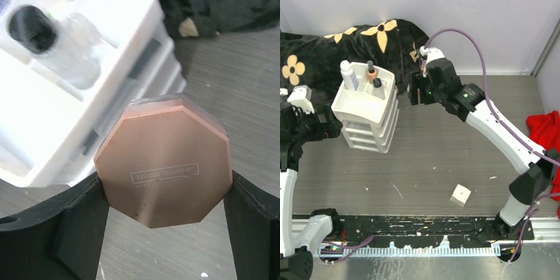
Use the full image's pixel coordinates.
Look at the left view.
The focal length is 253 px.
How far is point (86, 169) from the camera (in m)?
0.323
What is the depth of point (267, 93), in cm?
43.2
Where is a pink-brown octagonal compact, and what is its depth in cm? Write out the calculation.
Position in the image: (164, 166)
Endpoints: (114, 127), (219, 201)
Size in the image = √((219 − 114)² + (201 − 127)²) = 128 px
Physical size ≈ 6.2 cm
Distance from the camera = focal length × physical size / size in the image = 253 × 6.2 / 128 = 12.3 cm
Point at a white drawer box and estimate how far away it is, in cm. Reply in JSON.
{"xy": [14, 117], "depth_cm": 27.7}
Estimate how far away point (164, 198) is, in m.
0.123
